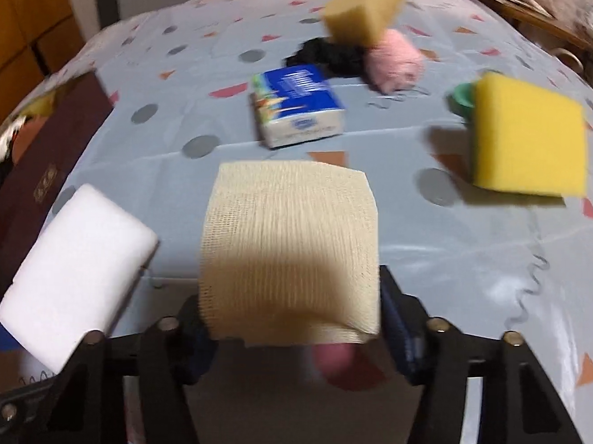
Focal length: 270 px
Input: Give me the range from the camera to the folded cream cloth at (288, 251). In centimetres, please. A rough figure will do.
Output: 9
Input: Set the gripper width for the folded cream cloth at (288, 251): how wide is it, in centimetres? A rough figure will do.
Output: 6
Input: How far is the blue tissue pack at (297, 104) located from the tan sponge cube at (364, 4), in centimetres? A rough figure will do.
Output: 11
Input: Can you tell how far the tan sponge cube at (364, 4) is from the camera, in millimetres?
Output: 180
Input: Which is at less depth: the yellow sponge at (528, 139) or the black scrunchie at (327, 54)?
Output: yellow sponge
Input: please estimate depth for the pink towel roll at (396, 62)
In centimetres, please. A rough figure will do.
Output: 20
